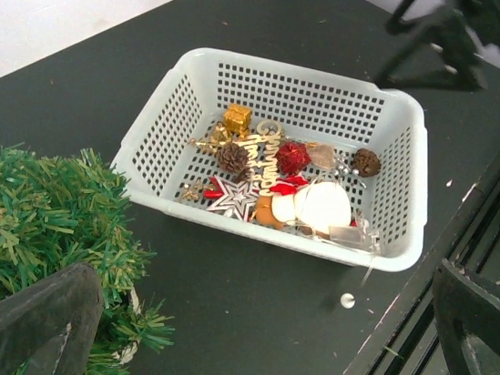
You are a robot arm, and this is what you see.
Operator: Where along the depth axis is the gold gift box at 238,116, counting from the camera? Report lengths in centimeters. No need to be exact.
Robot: 54 cm
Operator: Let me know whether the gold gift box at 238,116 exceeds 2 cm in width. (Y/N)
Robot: Y
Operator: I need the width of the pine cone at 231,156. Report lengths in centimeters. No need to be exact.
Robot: 5 cm
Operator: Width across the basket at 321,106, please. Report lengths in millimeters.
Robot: 354 mm
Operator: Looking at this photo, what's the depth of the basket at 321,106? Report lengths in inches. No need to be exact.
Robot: 21 in
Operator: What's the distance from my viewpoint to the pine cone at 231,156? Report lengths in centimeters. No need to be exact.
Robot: 49 cm
